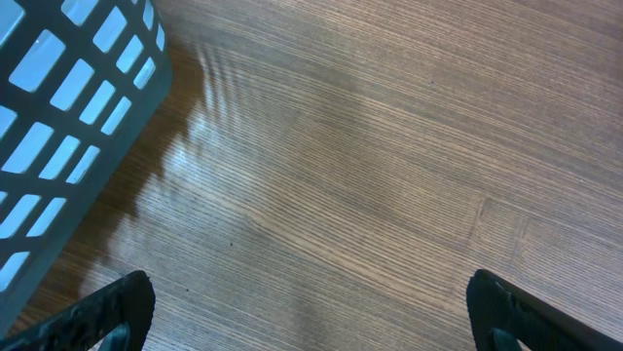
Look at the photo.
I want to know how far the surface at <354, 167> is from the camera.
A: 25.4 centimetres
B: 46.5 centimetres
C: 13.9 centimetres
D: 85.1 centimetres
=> A: 25.4 centimetres
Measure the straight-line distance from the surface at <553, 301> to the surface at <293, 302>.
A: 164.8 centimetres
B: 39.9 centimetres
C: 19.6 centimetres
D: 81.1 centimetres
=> C: 19.6 centimetres
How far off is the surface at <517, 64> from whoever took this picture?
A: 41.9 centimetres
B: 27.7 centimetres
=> B: 27.7 centimetres
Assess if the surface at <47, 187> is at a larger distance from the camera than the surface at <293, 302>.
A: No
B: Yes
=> A: No
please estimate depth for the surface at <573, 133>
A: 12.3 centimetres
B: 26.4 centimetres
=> B: 26.4 centimetres
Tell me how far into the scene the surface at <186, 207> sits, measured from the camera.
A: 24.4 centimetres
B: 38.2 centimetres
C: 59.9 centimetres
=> A: 24.4 centimetres
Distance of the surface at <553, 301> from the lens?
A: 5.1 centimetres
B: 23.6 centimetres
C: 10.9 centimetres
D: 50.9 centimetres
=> B: 23.6 centimetres
